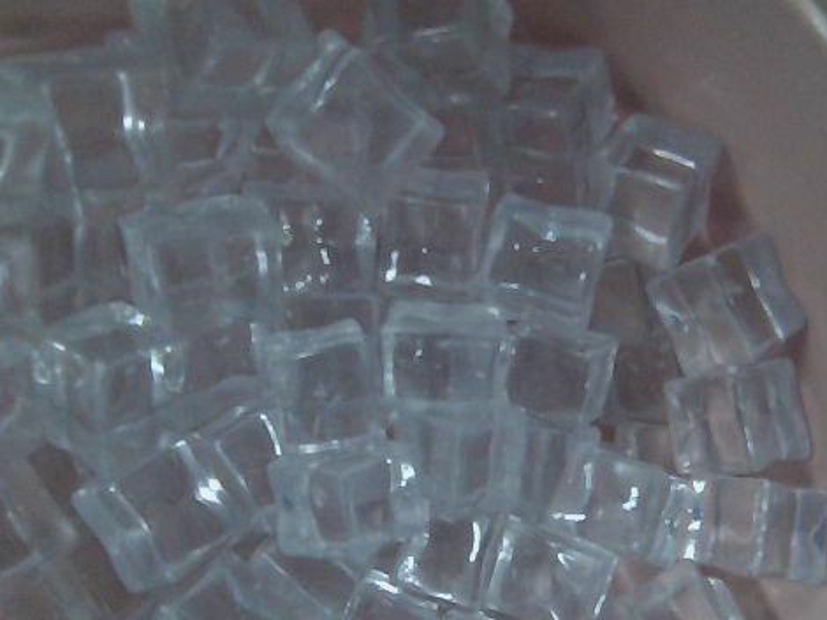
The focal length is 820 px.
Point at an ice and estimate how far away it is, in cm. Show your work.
Location: (736, 420)
Endpoints: (672, 432), (803, 408)
Size in pixels = sqrt((803 - 672)^2 + (432 - 408)^2) = 133 px
Actual size: about 3.0 cm
Distance = focal length * actual size / size in pixels = 820 * 3.0 / 133 = 18.5 cm
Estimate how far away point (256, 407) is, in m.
0.18
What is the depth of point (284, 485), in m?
0.18
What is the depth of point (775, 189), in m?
0.18
